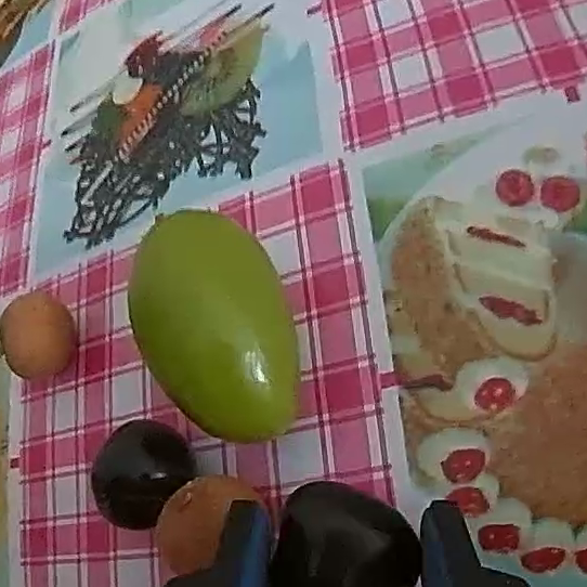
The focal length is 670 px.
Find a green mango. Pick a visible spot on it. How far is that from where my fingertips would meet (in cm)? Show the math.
Where the fingertips would meet: pixel (342, 533), depth ≈ 12.9 cm
Green mango: pixel (210, 316), depth ≈ 13.5 cm
Ahead = object depth - fingertip depth = 13.5 - 12.9 = 0.6 cm
Right of the fingertips ≈ -2.7 cm
Down from the fingertips ≈ -4.3 cm
Total distance = √(ahead² + right² + down²) = √(0.6² + (-2.7)² + (-4.3)²) = 5.1 cm
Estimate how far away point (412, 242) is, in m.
0.154
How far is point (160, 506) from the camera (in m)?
0.146
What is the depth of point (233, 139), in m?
0.188
